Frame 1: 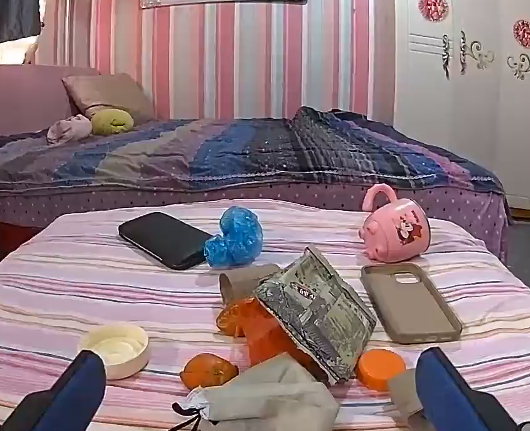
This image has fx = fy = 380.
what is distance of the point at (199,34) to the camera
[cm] I'd say 274 cm.
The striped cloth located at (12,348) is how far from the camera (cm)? 27 cm or so.
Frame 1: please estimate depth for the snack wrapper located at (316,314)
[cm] Maybe 27 cm.
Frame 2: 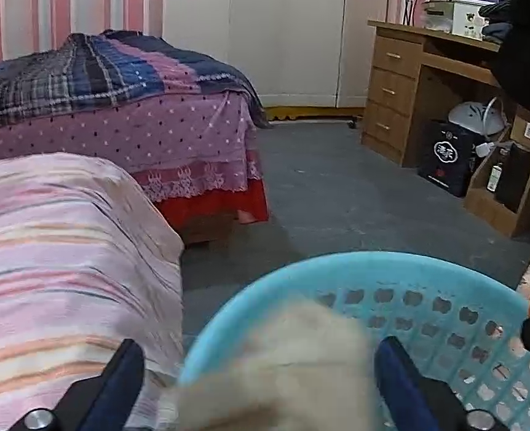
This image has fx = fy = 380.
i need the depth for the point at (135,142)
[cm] 82 cm or so.
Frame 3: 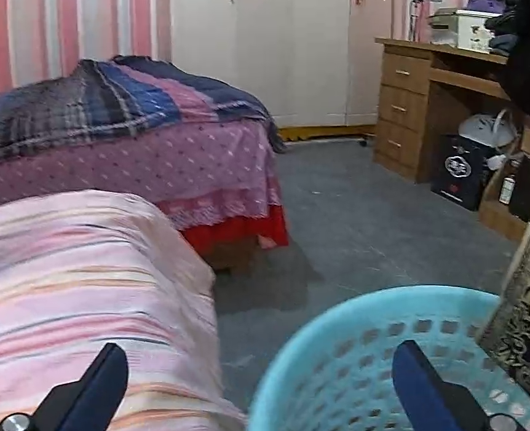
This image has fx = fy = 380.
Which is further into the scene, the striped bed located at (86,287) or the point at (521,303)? Probably the striped bed located at (86,287).
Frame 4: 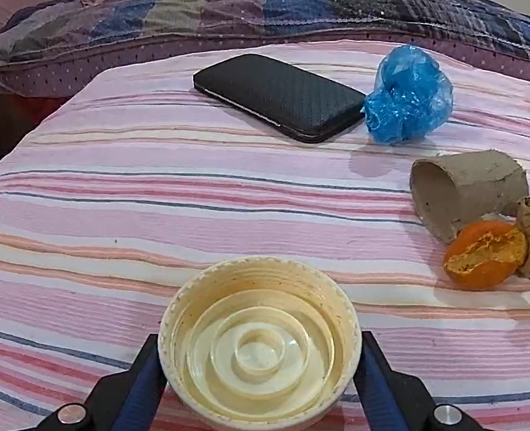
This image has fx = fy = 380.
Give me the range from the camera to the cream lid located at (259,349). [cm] Close to 11 cm.
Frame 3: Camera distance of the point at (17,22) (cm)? Its depth is about 198 cm.
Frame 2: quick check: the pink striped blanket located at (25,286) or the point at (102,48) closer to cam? Closer: the pink striped blanket located at (25,286)
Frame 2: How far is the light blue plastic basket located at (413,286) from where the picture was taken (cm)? It's roughly 26 cm from the lens.
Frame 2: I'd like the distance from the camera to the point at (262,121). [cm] Close to 97 cm.
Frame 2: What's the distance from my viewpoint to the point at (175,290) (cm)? Depth: 44 cm.
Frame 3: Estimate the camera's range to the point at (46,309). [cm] I'd say 23 cm.
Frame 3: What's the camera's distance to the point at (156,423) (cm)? About 17 cm from the camera.
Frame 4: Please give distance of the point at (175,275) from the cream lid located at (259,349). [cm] It's about 8 cm.
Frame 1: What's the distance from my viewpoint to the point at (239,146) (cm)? 126 cm, roughly.
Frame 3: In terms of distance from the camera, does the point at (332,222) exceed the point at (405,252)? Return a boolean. true
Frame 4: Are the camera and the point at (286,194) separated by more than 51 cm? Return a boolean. false
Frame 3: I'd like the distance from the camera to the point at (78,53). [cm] Approximately 228 cm.
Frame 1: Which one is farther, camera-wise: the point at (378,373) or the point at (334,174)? That's the point at (334,174).
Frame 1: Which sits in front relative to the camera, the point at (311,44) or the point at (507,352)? The point at (507,352) is nearer the lens.
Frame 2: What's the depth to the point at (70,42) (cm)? Approximately 212 cm.
